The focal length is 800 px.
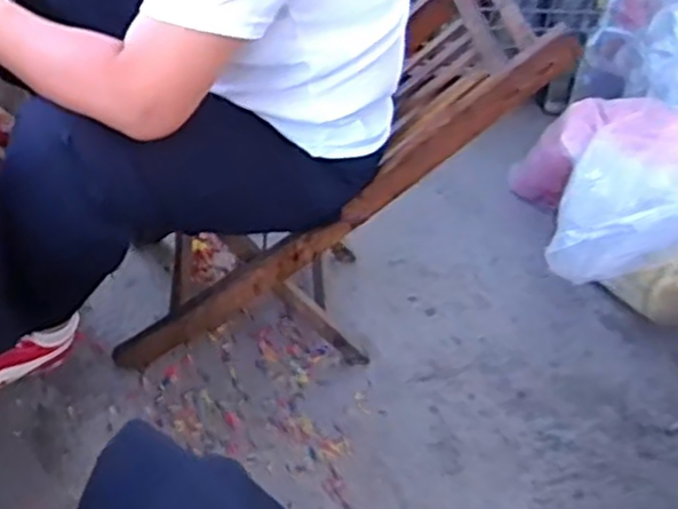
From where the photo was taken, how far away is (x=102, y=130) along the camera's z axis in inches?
31.23

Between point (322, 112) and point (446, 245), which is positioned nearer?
point (322, 112)

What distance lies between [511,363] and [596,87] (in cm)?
73.9

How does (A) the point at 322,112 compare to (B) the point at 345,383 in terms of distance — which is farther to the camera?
(B) the point at 345,383

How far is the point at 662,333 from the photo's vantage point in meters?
1.525

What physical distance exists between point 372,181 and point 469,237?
23.44 inches

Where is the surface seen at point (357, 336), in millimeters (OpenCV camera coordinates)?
(23, 136, 1402)

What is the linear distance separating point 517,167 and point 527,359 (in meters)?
0.456

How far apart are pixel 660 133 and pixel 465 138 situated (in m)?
0.666

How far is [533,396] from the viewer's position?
4.625ft

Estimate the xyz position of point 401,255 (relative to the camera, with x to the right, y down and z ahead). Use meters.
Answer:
(0.112, -0.002, 1.578)

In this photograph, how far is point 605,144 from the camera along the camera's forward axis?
154.8 centimetres

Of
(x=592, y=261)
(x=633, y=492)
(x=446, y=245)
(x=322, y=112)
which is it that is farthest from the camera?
(x=446, y=245)

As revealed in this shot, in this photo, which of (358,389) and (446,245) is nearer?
(358,389)

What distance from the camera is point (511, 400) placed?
1.397 meters

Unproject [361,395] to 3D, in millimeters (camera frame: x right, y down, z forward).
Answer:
(29, 224, 1344)

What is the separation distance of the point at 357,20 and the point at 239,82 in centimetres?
15.6

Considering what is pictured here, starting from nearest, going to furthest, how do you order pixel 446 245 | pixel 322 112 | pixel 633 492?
pixel 322 112, pixel 633 492, pixel 446 245

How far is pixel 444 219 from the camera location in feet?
5.460

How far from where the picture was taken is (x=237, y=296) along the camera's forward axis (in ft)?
4.005

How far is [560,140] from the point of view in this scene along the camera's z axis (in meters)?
1.578

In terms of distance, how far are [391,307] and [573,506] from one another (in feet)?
1.390

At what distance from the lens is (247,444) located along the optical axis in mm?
1242
